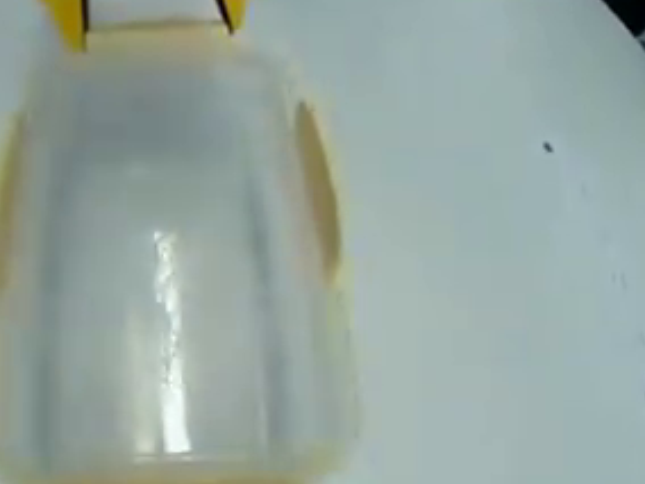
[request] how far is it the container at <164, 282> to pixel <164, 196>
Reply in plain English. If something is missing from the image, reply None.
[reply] approx 1.9 inches
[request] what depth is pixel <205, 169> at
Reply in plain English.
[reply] Depth: 9.6 inches.
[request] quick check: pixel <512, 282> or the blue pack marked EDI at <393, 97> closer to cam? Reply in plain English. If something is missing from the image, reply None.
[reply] None
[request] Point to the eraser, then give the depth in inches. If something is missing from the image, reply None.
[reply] None
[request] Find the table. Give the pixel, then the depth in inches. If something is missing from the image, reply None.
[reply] <528, 282>, 11.5 inches
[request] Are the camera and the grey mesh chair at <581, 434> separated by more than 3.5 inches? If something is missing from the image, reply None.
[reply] None
